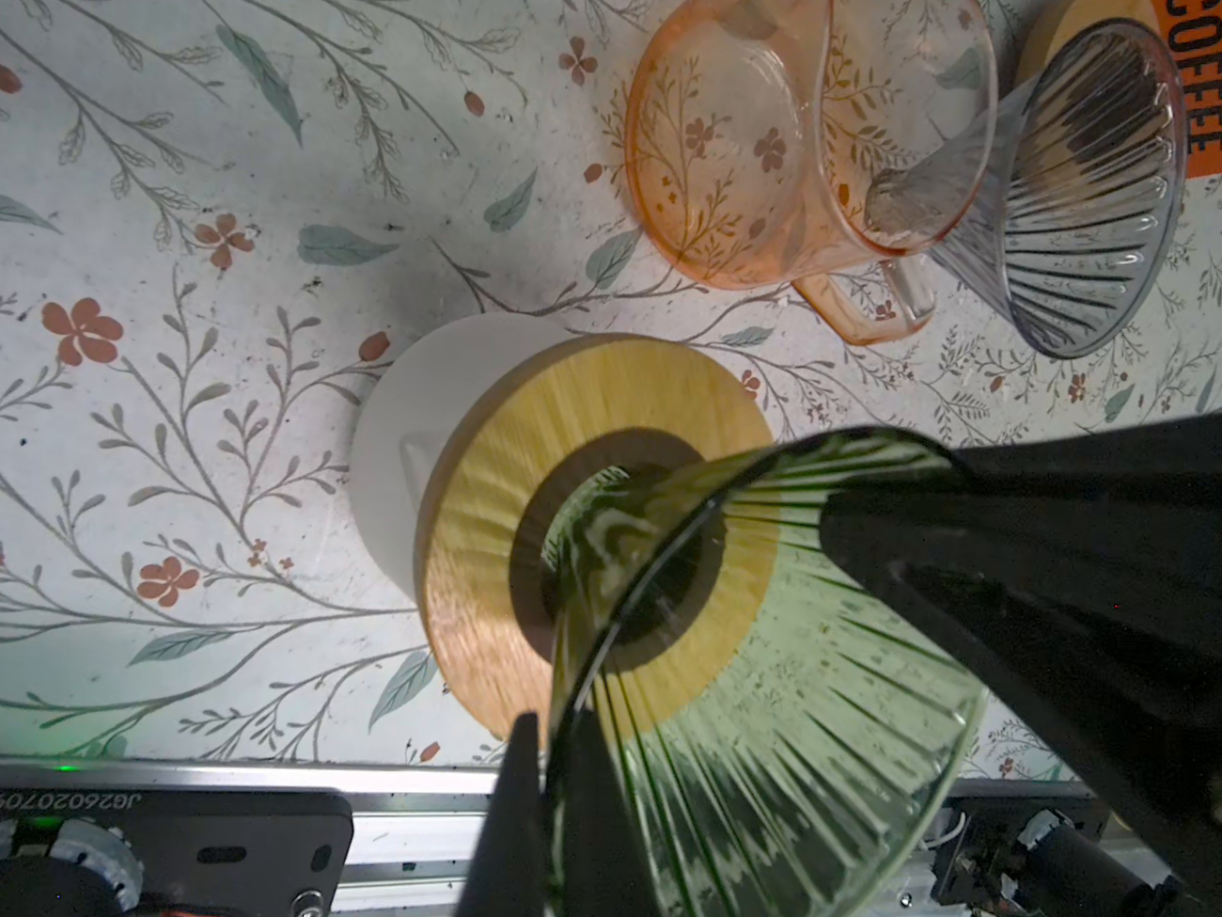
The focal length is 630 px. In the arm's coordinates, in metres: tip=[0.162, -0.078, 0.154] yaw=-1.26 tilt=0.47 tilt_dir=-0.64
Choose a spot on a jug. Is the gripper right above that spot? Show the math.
Jug: at (810, 102)
Spot straight below the gripper: (457, 593)
Error right in the image ≈ 0.100 m
Error up in the image ≈ 0.105 m
Image right, in the arm's axes = (cos(yaw), sin(yaw)) = (cos(-1.26), sin(-1.26)) = (0.306, -0.952)
Image up, in the arm's axes = (-sin(yaw), cos(yaw)) = (0.952, 0.306)
Move = error right × image right + error up × image up = 0.100 × (0.306, -0.952) + 0.105 × (0.952, 0.306) = (0.131, -0.063) m
Target = tip + move = (0.162, -0.078) + (0.131, -0.063) = (0.293, -0.141) m
Length of the move = √(0.131² + (-0.063)²) = 0.145 m
Lined up (within 0.02 m)? 0.145 ≥ 0.02, so no
